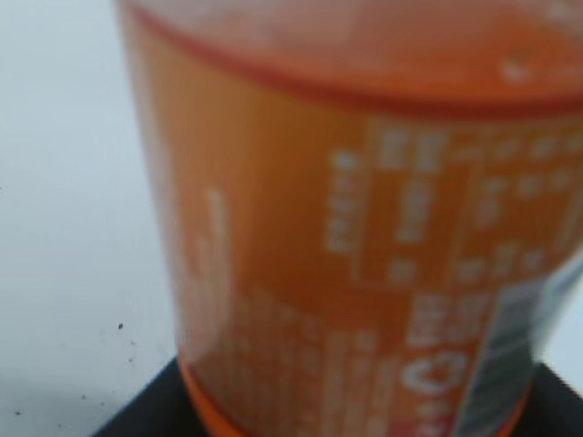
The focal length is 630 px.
Query: How much distance lies between the surface at (579, 415) and the surface at (74, 411), point to point?
Options: 3.4 centimeters | 6.7 centimeters | 13.1 centimeters | 1.7 centimeters
Result: 13.1 centimeters
Query: which of the surface at (74, 411) and the surface at (23, 39) does the camera see from farther away
Options: the surface at (23, 39) | the surface at (74, 411)
Result: the surface at (23, 39)
Query: Between the surface at (165, 343) and the surface at (70, 35), what's closest to the camera?
Options: the surface at (165, 343) | the surface at (70, 35)
Result: the surface at (165, 343)
Query: Find the depth of the surface at (132, 417).
Options: 78.4 centimeters | 9.4 centimeters | 38.7 centimeters | 19.1 centimeters
Result: 9.4 centimeters
Query: Which one is farther, camera-wise: the surface at (579, 415) or the surface at (41, 116)?
Options: the surface at (579, 415) | the surface at (41, 116)
Result: the surface at (41, 116)
Query: How far apart, point to point, are the surface at (23, 39) and the surface at (41, 116)?
Options: 7.1 centimeters | 3.9 centimeters | 2.1 centimeters | 1.1 centimeters
Result: 7.1 centimeters
